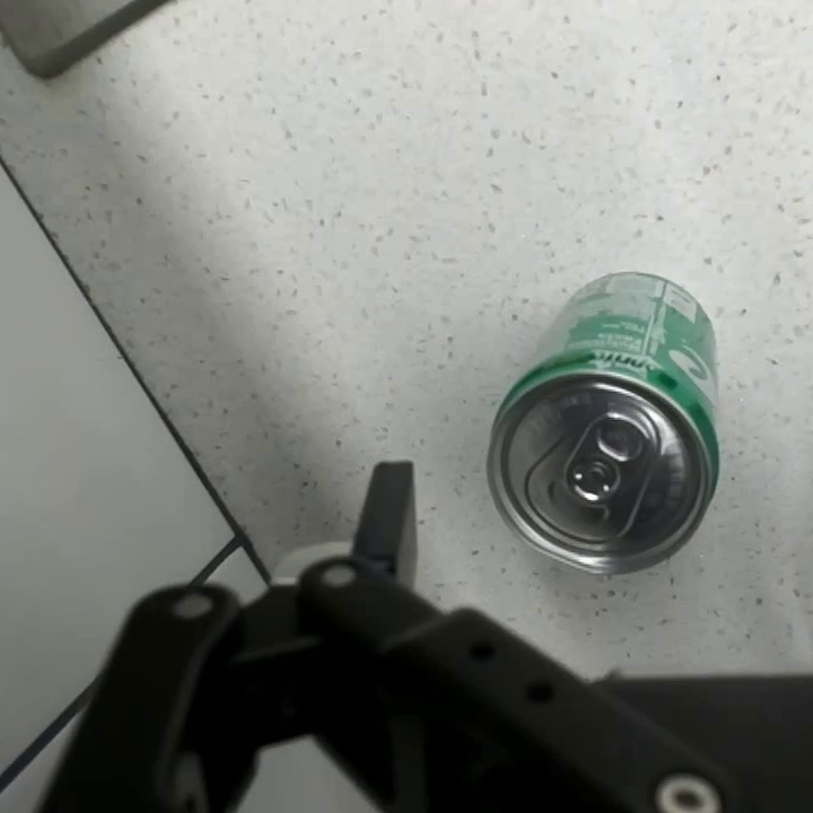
Input: Looking at the green metal Sprite can, how wide is it? Answer in a sentence.
Output: I'd estimate 2.0 inches.
